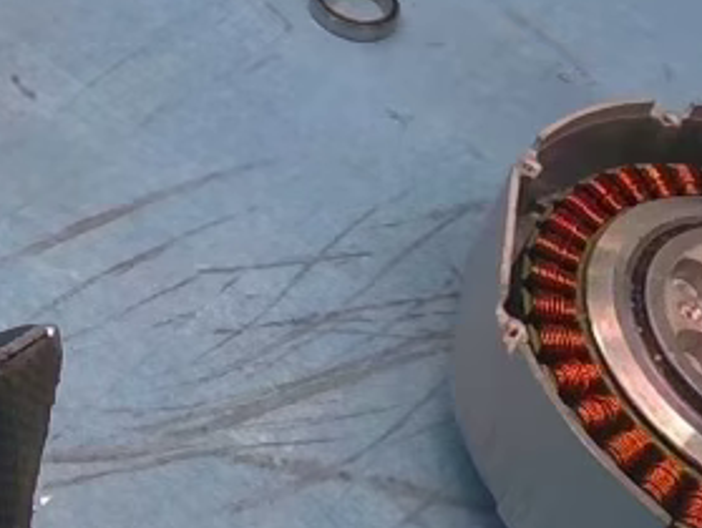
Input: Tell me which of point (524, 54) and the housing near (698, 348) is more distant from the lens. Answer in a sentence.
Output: Ranking point (524, 54) and the housing near (698, 348) by depth, the farther comes out as point (524, 54).
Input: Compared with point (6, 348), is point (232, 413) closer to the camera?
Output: no
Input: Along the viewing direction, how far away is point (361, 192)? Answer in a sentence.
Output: Point (361, 192) appears at a camera distance of 22.9 centimeters.
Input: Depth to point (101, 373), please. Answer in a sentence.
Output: The estimated depth of point (101, 373) from the camera is 18.5 centimeters.
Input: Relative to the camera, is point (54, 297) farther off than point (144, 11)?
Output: no
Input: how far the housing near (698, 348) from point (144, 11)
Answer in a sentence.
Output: The distance of the housing near (698, 348) from point (144, 11) is about 15.9 centimeters.
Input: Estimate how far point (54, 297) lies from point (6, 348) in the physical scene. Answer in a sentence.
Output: distance from point (6, 348) to point (54, 297) is roughly 10.9 centimeters
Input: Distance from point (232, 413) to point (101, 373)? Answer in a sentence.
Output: As the crow flies, point (101, 373) to point (232, 413) is 2.6 centimeters.
